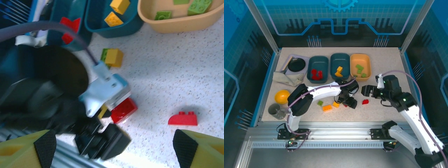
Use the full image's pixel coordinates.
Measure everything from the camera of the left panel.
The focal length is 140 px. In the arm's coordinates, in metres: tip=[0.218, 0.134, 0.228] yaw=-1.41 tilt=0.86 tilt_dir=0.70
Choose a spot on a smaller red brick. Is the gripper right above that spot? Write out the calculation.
Smaller red brick: pixel (182, 118)
Where the gripper would land: (170, 124)
Offset right in the picture ≈ 0.027 m
Offset up in the picture ≈ 0.011 m
Picture right, in the arm's axes = (cos(yaw), sin(yaw)) = (cos(-1.41), sin(-1.41)) = (0.160, -0.987)
Picture up, in the arm's axes = (-sin(yaw), cos(yaw)) = (0.987, 0.160)
Move = offset right × picture right + offset up × picture up = 0.027 × (0.160, -0.987) + 0.011 × (0.987, 0.160) = (0.015, -0.025) m
Goal = tip + move = (0.218, 0.134) + (0.015, -0.025) = (0.233, 0.109) m
Length of the move = √(0.015² + (-0.025)²) = 0.029 m
Lined up (within 0.02 m)? 0.029 ≥ 0.02, so no
